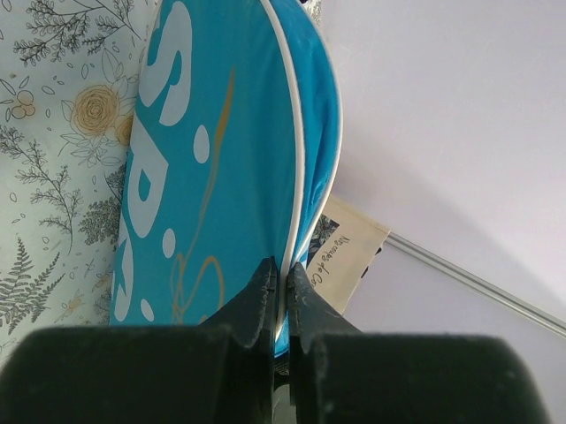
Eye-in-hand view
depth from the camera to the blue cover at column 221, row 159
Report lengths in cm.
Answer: 17
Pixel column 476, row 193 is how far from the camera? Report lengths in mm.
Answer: 679
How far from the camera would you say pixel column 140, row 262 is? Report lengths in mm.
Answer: 272
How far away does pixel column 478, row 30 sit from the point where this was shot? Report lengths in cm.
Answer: 43
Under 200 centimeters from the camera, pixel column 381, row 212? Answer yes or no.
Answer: yes
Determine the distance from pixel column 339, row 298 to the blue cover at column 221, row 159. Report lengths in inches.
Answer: 22
